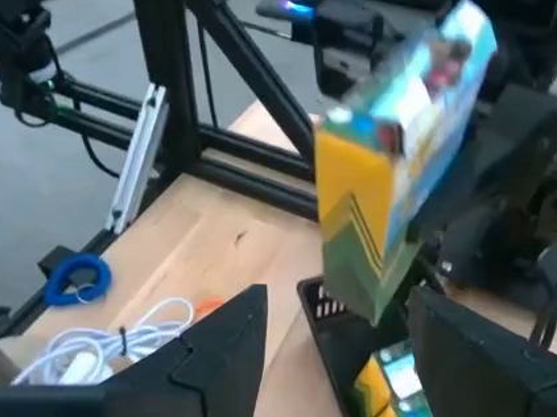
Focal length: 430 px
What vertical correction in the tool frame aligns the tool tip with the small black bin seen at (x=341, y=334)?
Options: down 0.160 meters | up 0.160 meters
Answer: down 0.160 meters
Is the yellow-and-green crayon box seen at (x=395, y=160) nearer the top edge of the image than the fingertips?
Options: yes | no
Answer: yes
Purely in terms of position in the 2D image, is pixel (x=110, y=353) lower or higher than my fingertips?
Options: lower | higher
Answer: lower
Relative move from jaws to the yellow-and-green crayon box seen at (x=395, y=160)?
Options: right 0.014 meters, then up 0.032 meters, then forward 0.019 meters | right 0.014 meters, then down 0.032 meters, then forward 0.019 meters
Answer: right 0.014 meters, then up 0.032 meters, then forward 0.019 meters
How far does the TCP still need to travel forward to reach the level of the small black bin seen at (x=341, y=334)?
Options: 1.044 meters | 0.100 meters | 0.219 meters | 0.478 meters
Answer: 0.219 meters
